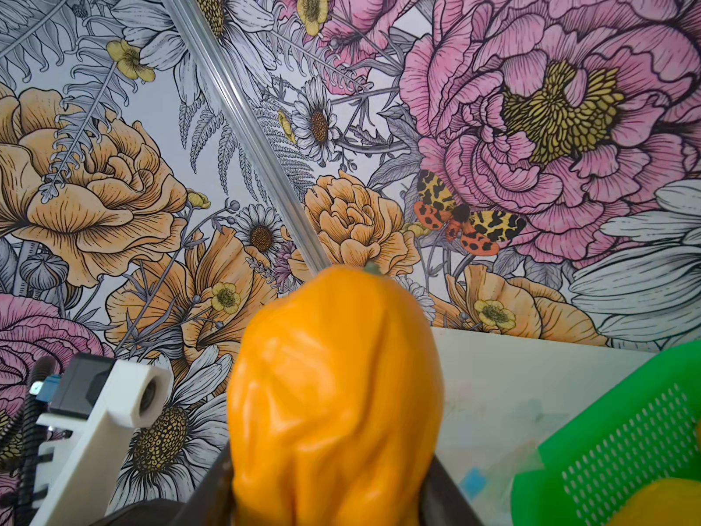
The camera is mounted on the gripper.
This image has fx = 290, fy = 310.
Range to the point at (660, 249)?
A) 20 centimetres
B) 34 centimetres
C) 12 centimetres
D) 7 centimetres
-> B
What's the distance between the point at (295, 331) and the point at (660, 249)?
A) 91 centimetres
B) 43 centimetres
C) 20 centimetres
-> B
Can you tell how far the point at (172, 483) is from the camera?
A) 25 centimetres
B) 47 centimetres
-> B
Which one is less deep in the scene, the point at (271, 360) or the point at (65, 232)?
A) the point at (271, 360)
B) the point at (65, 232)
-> A
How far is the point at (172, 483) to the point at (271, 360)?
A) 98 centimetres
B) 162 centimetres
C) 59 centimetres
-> C
